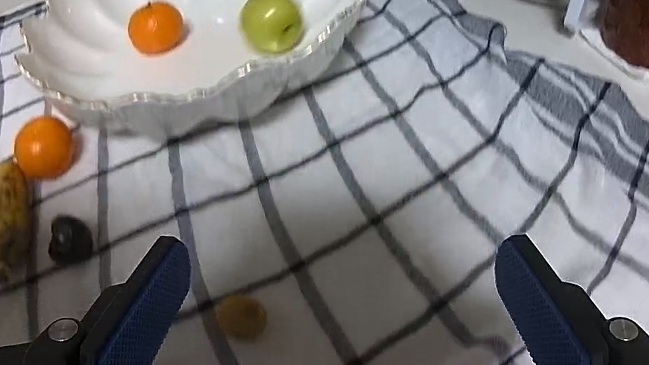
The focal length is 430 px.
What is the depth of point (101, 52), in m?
0.341
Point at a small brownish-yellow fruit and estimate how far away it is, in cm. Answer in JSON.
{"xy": [240, 316], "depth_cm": 18.1}
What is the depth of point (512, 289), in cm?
9.4
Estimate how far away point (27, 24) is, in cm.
27.5
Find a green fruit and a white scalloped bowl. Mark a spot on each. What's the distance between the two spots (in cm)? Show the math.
Green fruit: pixel (272, 25), depth ≈ 31.5 cm
White scalloped bowl: pixel (82, 60), depth ≈ 32.1 cm
Gap across the image ≈ 17.3 cm
Depth gap = 32.1 - 31.5 = 0.6 cm
Total distance = sqrt(gap across the image^2 + depth gap^2) = sqrt(17.3^2 + 0.6^2) = 17.3 cm
